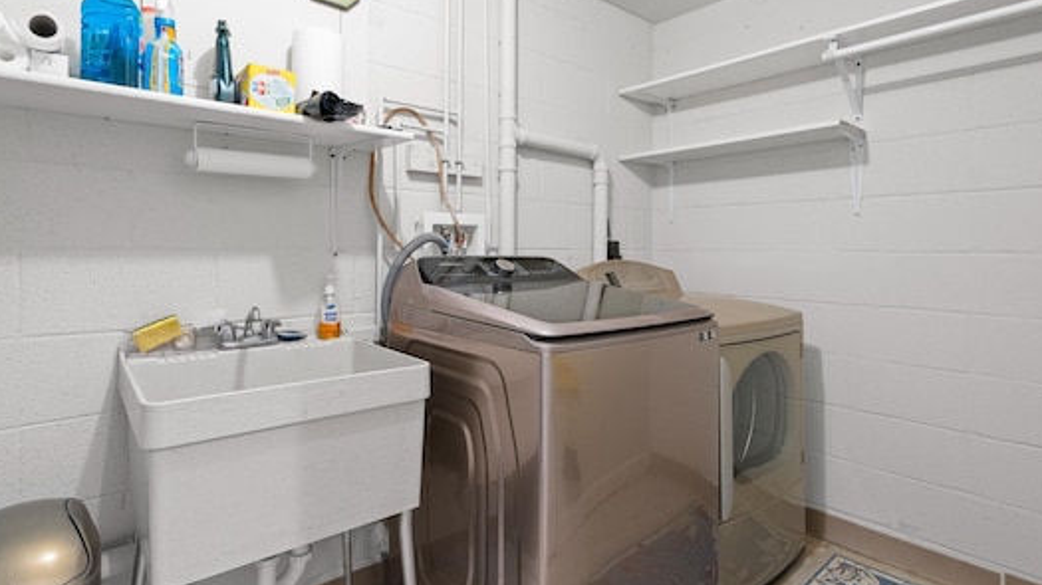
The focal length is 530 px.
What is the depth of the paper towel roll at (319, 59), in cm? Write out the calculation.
Opposite edges: (304, 26), (304, 100)
Real span ≈ 21.4 cm
Apparent span = 100 - 26 = 74 px
Distance from the camera = focal length · real span / apparent span = 530 · 21.4 / 74 = 153.3 cm
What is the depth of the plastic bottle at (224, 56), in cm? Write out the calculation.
Opposite edges: (226, 20), (225, 102)
Real span ≈ 21.7 cm
Apparent span = √((226 - 225)² + (102 - 20)²) = 82 px
Distance from the camera = focal length · real span / apparent span = 530 · 21.7 / 82 = 140.3 cm
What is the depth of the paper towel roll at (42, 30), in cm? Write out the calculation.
Opposite edges: (18, 35), (65, 35)
Real span ≈ 9.7 cm
Apparent span = 65 - 18 = 47 px
Distance from the camera = focal length · real span / apparent span = 530 · 9.7 / 47 = 109.4 cm
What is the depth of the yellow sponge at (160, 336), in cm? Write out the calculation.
Opposite edges: (132, 346), (182, 325)
Real span ≈ 14.3 cm
Apparent span = √((182 - 132)² + (346 - 325)²) = 54 px
Distance from the camera = focal length · real span / apparent span = 530 · 14.3 / 54 = 140.4 cm
